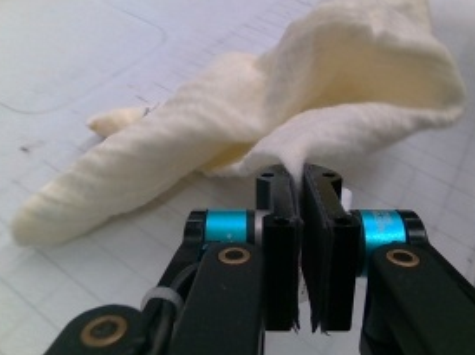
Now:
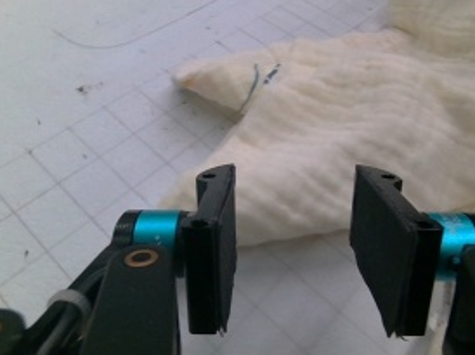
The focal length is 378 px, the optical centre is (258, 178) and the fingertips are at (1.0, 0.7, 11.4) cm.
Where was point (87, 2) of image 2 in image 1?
[25, 74]
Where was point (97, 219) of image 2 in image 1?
[45, 251]
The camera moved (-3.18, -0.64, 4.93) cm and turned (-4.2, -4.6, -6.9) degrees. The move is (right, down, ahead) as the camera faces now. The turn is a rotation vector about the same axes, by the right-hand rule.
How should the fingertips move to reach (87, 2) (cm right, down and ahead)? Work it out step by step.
Same point in image 1: (25, 74)
Lens distortion: small
With the camera's turn undone = (25, 74) rotated by (4.2, 4.6, 6.9) degrees = (75, 24)
Disparity in y = 24 - 2 = 22 px
Pixels from centre = 24 - 178 = -154 px
Depth = (focal length · move down - pixels from centre · move ahead) / disparity = (378 · (-0.64) - (-154) · 4.93) / 22 = (-241.92 - (-759.22)) / 22 = 517.3 / 22 = 23.5 cm
Right of the camera ≈ -10.8 cm
Down from the camera ≈ -11.1 cm
From the fingertips = (right, down, depth) - fingertips = (-10.8, -11.1, 23.5) - (1.0, 0.7, 11.4) = (-11.8, -11.8, 12.1) cm
Is that point where the fingertips would close? no
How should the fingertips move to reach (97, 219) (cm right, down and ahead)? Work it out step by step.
Same point in image 1: (45, 251)
Lens distortion: small
With the camera's turn undone = (45, 251) rotated by (4.2, 4.6, 6.9) degrees = (80, 197)
Disparity in y = 197 - 219 = -22 px
Pixels from centre = 197 - 178 = 19 px
Depth = (focal length · move down - pixels from centre · move ahead) / disparity = (378 · (-0.64) - 19 · 4.93) / (-22) = (-241.92 - 93.67) / (-22) = -335.59 / (-22) = 15.3 cm
Right of the camera = (x - centre x) · depth / focal length = (97 - 258) · 15.3 / 378 = -6.5 cm
Down from the camera = (y - centre y) · depth / focal length = (219 - 178) · 15.3 / 378 = 1.7 cm
From the fingertips = (right, down, depth) - fingertips = (-6.5, 1.7, 15.3) - (1.0, 0.7, 11.4) = (-7.5, 1.0, 3.9) cm
Is that point where the fingertips would close? no
